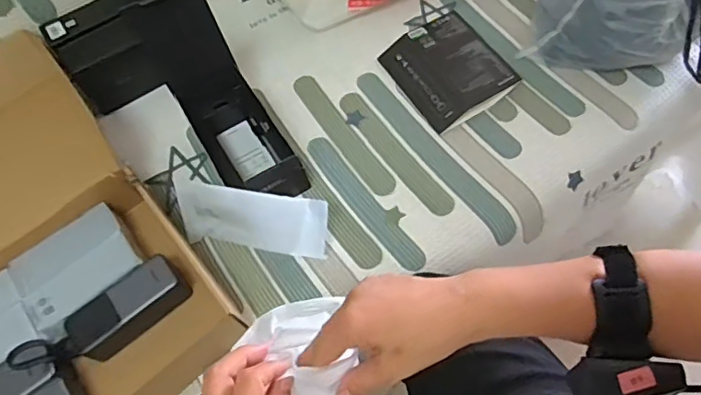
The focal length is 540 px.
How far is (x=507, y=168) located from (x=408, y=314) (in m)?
0.454

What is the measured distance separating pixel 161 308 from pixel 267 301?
129 millimetres

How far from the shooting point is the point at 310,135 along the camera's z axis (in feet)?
2.703

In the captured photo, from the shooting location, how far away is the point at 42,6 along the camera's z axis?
0.855m

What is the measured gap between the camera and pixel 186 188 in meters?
0.716

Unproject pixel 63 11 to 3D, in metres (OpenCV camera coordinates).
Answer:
(-0.439, -0.290, 0.871)

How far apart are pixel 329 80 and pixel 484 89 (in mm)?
250

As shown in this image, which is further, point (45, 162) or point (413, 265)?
point (45, 162)

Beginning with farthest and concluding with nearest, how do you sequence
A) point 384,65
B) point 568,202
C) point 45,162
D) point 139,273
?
1. point 45,162
2. point 384,65
3. point 568,202
4. point 139,273

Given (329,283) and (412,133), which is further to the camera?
(412,133)

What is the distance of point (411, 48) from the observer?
33.37 inches

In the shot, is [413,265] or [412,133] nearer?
[413,265]

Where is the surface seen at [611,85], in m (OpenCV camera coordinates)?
(0.411, -0.176, 0.805)

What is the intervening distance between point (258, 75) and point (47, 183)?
38.6cm

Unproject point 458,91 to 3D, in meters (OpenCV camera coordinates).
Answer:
(0.166, -0.161, 0.800)

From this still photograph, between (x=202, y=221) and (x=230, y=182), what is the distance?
0.217ft

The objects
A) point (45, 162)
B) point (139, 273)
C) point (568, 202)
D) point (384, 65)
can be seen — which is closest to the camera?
point (139, 273)

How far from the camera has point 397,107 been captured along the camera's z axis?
82.8 centimetres

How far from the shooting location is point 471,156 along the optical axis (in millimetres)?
772

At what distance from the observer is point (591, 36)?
2.494 feet

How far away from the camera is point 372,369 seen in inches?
15.14

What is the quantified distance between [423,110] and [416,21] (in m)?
0.191

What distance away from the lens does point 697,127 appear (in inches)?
37.20
